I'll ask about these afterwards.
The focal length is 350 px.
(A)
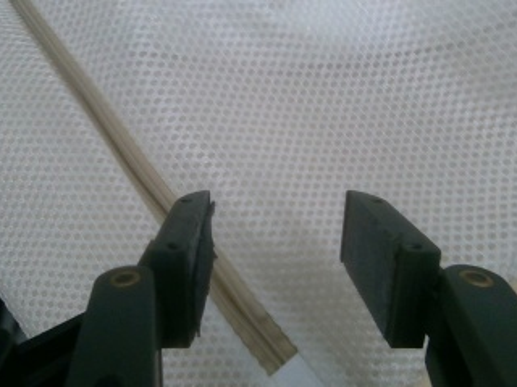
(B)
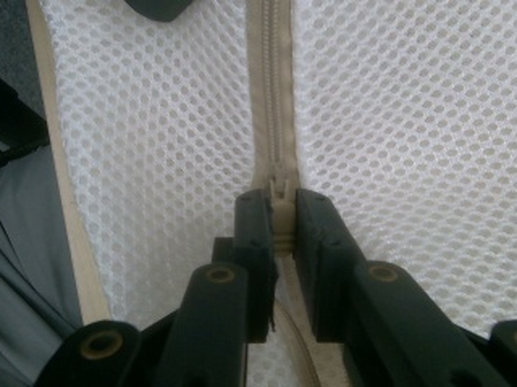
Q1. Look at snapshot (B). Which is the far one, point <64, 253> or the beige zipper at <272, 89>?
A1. I think point <64, 253>.

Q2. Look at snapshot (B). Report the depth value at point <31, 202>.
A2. It's roughly 19.8 cm from the lens.

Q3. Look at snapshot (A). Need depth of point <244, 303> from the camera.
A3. Estimated at 13.8 cm.

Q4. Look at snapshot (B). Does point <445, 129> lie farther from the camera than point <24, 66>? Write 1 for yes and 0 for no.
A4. 0

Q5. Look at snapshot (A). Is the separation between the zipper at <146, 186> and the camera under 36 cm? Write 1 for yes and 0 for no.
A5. 1

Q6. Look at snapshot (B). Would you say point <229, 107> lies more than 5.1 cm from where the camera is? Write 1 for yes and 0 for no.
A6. 1

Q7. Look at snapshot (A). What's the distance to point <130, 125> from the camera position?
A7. The depth is 16.4 cm.

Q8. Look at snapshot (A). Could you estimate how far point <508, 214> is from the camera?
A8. That's 15.6 cm.

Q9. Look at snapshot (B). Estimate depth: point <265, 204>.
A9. Somewhere near 9.2 cm.

